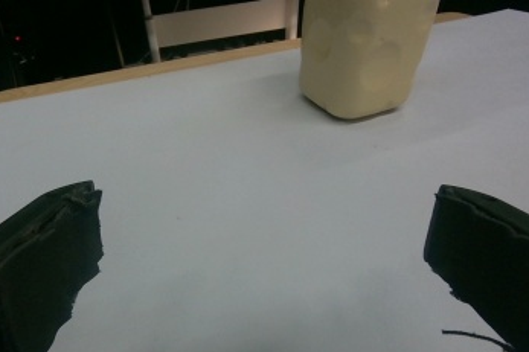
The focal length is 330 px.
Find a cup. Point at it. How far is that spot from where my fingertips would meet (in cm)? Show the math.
Where the fingertips would meet: pixel (259, 205), depth ≈ 11.4 cm
Cup: pixel (363, 52), depth ≈ 25.0 cm
Ahead = object depth - fingertip depth = 25.0 - 11.4 = 13.6 cm
Right of the fingertips ≈ 9.0 cm
Down from the fingertips ≈ -10.7 cm
Total distance = sqrt(ahead^2 + right^2 + down^2) = sqrt(13.6^2 + 9.0^2 + (-10.7)^2) = 19.5 cm
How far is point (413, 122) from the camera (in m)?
0.289
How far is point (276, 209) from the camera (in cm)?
21.6
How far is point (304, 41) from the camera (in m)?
0.295
